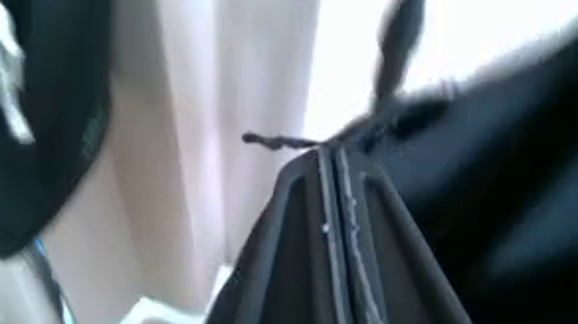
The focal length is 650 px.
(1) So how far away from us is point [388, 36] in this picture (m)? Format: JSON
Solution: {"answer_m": 0.537}
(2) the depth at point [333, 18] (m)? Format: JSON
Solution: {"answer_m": 0.745}
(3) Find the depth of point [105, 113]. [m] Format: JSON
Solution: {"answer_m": 0.685}
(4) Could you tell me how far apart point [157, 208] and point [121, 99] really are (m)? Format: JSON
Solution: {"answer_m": 0.226}
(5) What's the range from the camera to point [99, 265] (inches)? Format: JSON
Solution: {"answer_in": 39.8}
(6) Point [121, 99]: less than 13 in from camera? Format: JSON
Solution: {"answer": false}
